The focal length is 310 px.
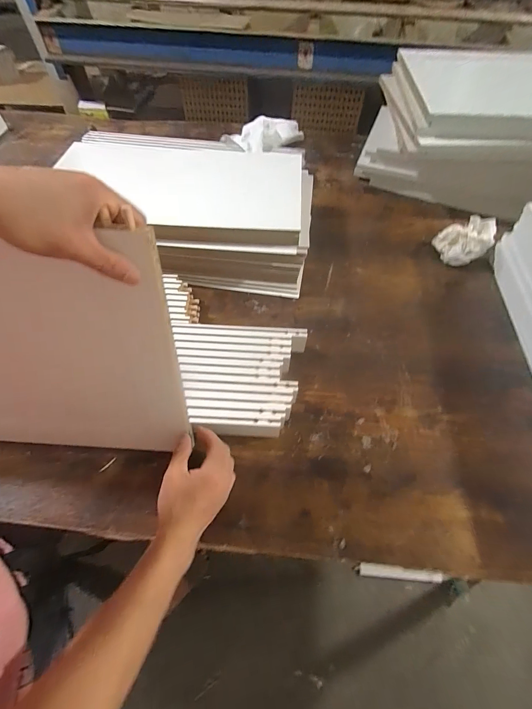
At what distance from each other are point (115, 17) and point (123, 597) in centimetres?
250.0

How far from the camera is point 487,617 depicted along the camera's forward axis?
1.009 metres

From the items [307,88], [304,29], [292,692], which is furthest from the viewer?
[307,88]

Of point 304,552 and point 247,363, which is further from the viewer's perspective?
point 247,363

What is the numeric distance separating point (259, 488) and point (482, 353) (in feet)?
1.590

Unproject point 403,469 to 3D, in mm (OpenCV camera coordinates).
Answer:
(210, 175, 469)

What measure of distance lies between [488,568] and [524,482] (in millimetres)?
149

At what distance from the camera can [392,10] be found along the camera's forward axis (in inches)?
60.72

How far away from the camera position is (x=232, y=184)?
35.78 inches

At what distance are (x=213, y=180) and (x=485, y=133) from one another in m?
0.669

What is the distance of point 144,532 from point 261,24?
2264 millimetres

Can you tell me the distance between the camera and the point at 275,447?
0.491m

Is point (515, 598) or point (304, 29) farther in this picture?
point (304, 29)

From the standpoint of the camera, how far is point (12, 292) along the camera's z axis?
0.371 m

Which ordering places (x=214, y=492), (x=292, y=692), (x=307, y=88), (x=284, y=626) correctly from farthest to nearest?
(x=307, y=88)
(x=284, y=626)
(x=292, y=692)
(x=214, y=492)

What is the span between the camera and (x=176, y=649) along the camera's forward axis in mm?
1057

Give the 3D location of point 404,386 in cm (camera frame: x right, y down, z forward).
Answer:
(24.3, 5.7, 54.2)

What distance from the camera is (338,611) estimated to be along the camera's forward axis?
3.567ft

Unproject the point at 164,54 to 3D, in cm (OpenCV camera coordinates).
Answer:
(-55.3, -164.3, 168.3)

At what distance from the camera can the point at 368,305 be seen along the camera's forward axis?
65.2 cm

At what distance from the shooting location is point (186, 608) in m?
1.139

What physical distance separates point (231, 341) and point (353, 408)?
0.239 m
